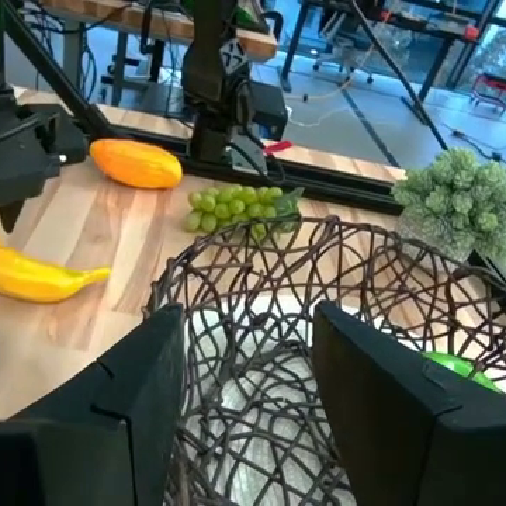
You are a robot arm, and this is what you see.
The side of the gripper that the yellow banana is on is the left.
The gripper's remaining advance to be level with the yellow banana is 0.249 meters.
